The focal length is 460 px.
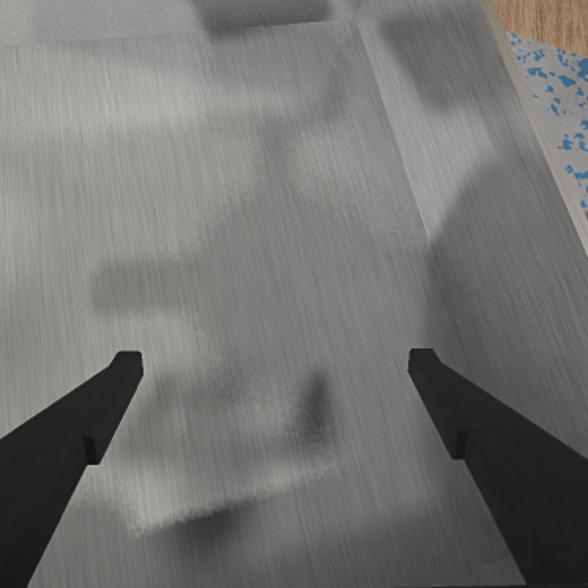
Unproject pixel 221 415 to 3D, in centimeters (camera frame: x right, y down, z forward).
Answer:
(-2.7, 4.4, 17.3)

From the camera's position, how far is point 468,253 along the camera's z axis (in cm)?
17.6

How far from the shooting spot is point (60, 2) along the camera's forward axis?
6.81 inches

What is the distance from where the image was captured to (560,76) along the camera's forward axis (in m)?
0.240

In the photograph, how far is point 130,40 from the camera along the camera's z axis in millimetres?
198

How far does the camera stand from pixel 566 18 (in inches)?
58.73

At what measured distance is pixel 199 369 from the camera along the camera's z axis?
17.5cm

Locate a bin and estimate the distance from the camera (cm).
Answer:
(212, 212), 18.8 cm

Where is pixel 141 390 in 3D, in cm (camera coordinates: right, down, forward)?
(-5.6, 3.4, 17.0)

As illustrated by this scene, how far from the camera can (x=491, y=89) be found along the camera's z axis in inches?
5.64

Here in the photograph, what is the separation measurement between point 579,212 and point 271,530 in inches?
5.59

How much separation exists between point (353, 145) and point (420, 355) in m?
0.118

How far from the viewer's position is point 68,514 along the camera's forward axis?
15.9 centimetres

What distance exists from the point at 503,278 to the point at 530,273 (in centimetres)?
1.3
